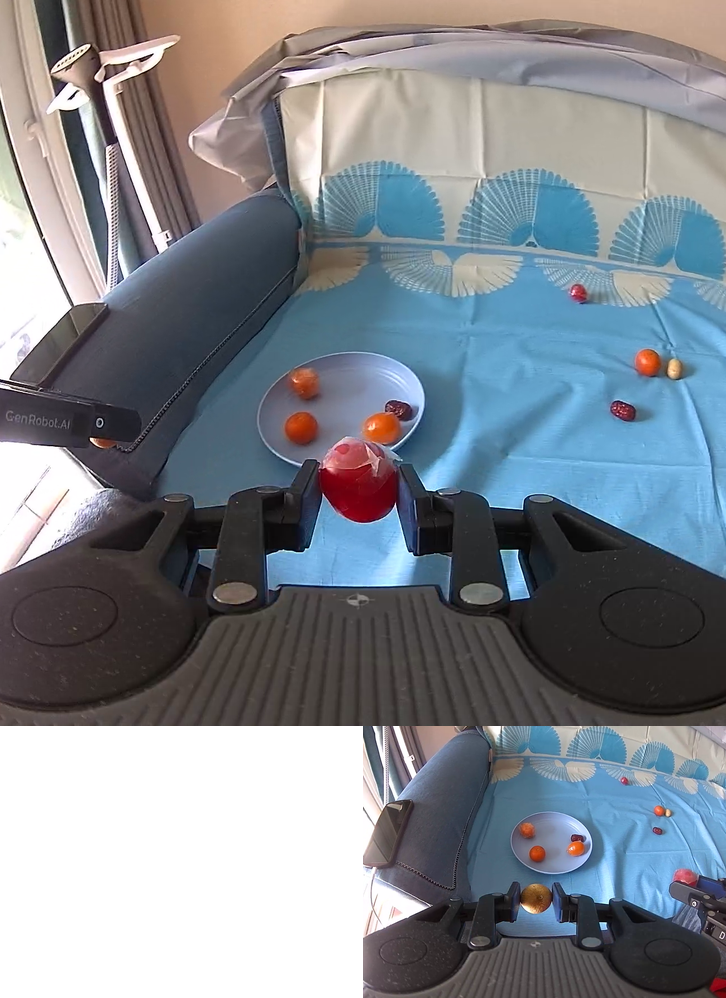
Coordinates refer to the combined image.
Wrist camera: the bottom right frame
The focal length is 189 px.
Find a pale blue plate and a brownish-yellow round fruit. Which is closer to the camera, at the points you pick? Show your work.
Pale blue plate: pixel (555, 868), depth: about 42.4 cm
Brownish-yellow round fruit: pixel (536, 899), depth: about 13.1 cm
Compare the depths: 13.1 < 42.4
Closer: brownish-yellow round fruit
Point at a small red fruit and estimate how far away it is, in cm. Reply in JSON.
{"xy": [624, 780], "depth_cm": 65.0}
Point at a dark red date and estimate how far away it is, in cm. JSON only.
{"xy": [577, 838], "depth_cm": 46.7}
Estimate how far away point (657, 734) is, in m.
0.632
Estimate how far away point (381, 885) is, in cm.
23.2
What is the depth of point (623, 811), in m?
0.565
